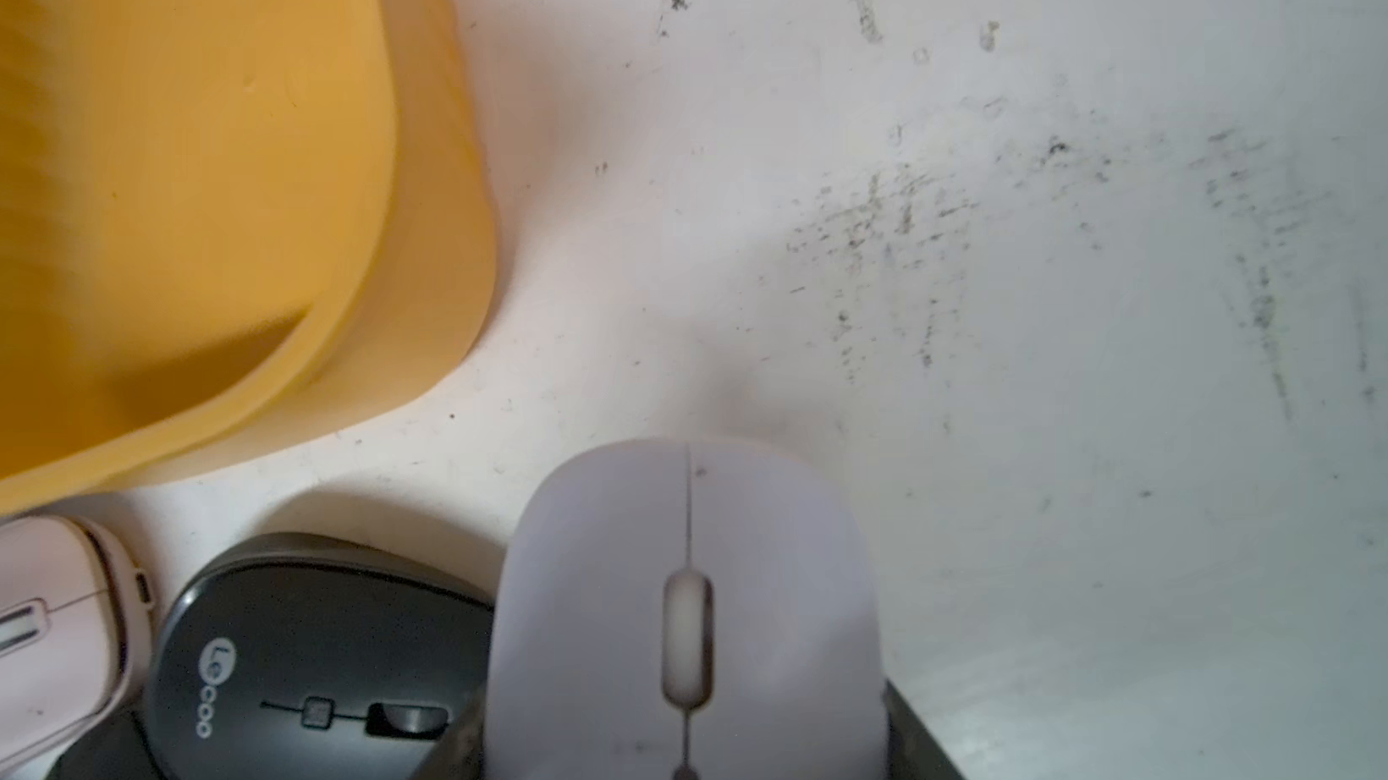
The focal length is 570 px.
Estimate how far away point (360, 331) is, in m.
0.105
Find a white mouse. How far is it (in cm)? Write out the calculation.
Location: (686, 717)
Endpoints: (489, 670), (882, 670)
Size in the image = 882 - 489 = 393 px
Physical size: about 5.4 cm
Depth = focal length * physical size / size in the image = 570 * 5.4 / 393 = 7.8 cm
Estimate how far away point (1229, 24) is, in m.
0.143
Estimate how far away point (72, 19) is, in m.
0.192
